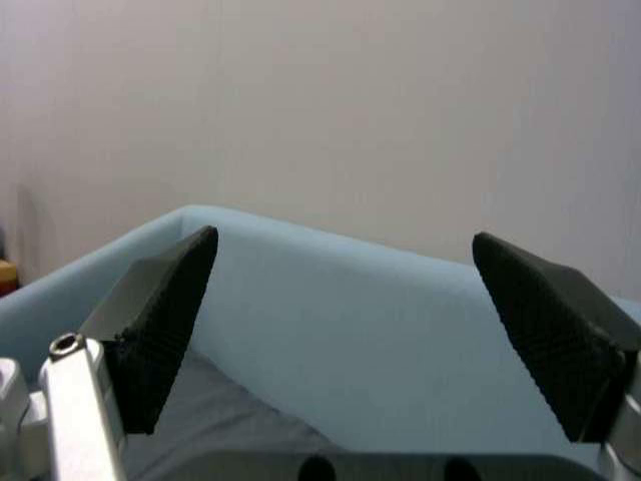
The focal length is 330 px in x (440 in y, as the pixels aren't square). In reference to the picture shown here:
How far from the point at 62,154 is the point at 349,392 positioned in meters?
2.005

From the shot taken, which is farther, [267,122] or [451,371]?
[267,122]

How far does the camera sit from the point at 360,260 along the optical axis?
777 millimetres

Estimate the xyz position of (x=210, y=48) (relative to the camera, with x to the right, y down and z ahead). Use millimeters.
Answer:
(-382, -517, 1150)

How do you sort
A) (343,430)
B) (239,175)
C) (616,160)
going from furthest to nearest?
(239,175) → (343,430) → (616,160)

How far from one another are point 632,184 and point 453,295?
34.4cm

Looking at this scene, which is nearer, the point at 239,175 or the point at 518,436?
the point at 518,436

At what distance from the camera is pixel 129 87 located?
4.735 ft

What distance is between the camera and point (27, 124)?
2.114m

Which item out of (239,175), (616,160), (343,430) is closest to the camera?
(616,160)

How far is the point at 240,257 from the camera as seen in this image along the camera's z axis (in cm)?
99.2

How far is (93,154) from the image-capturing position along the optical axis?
5.474 ft

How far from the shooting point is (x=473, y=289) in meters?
0.641

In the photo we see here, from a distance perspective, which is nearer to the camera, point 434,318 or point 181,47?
point 434,318

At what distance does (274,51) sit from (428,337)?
76.9cm

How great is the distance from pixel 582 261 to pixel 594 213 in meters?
0.071

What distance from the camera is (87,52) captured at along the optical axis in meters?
1.619

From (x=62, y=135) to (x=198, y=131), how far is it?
1.206 metres

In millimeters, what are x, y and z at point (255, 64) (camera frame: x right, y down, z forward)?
(-201, -431, 1048)

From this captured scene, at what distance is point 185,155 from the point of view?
127.2 centimetres

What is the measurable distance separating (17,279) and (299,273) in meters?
2.631

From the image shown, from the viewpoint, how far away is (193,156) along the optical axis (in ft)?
4.090

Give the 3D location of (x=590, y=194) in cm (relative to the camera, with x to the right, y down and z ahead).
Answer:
(52.4, -6.8, 61.8)
